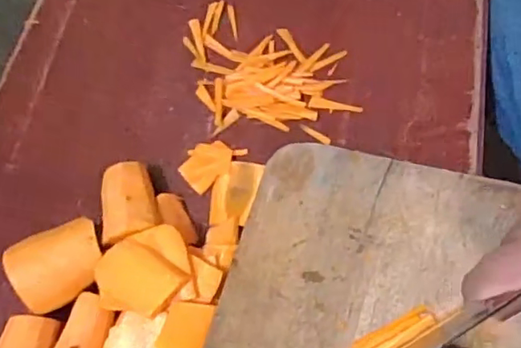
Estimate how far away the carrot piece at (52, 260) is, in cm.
42.0
